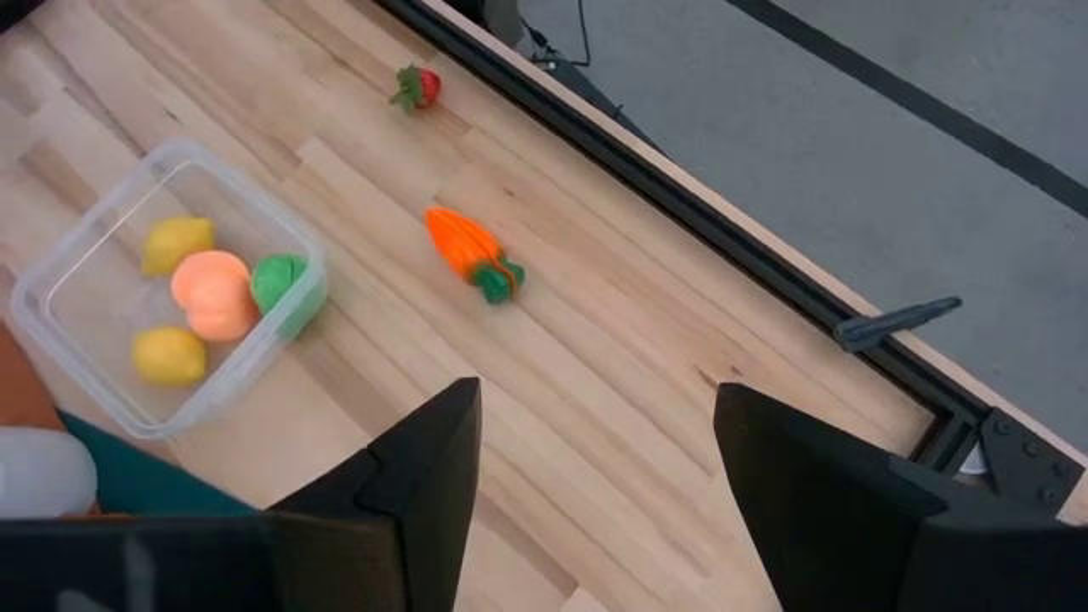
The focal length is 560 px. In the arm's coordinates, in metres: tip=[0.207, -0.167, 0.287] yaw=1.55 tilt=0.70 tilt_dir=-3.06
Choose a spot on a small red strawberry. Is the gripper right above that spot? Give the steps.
Small red strawberry: pixel (420, 84)
Going straight down, the gripper lands at: (591, 477)
Error right in the picture ~ -0.133 m
Error up in the picture ~ 0.308 m
Picture right, in the arm's axes = (cos(yaw), sin(yaw)) = (cos(1.55), sin(1.55)) = (0.021, 1.000)
Picture up, in the arm's axes = (-sin(yaw), cos(yaw)) = (-1.000, 0.021)
Move = error right * picture right + error up * picture up = -0.133 * (0.021, 1.000) + 0.308 * (-1.000, 0.021) = (-0.311, -0.127) m
New position = tip + move = (0.207, -0.167) + (-0.311, -0.127) = (-0.104, -0.294) m
Length of the move = sqrt((-0.311)**2 + (-0.127)**2) = 0.336 m
Lined up (within 0.02 m)? 0.336 >= 0.02, so no
